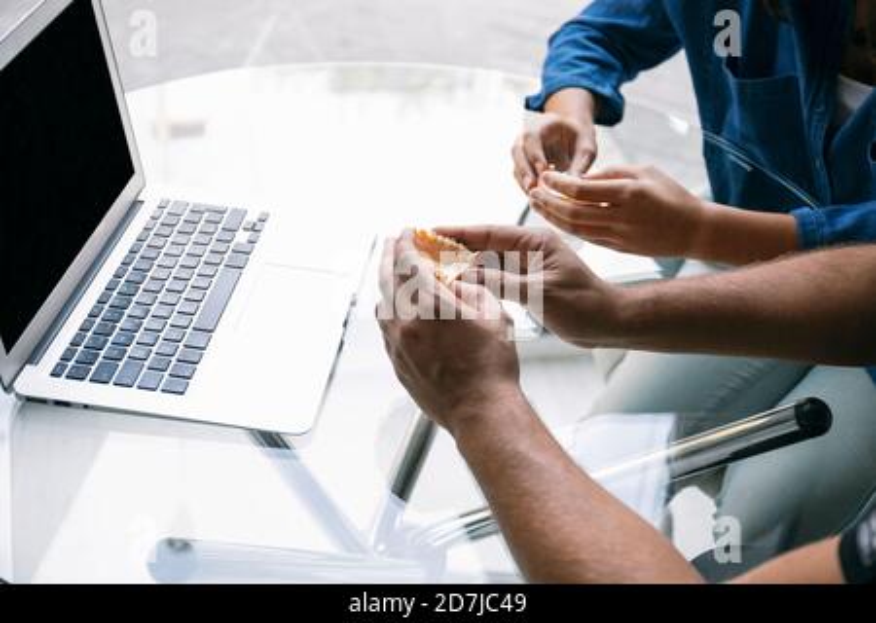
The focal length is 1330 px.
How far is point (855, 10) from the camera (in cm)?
141.6
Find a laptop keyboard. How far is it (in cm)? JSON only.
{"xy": [164, 300], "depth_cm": 132.6}
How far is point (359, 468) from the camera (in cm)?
128.1
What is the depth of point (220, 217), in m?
1.44
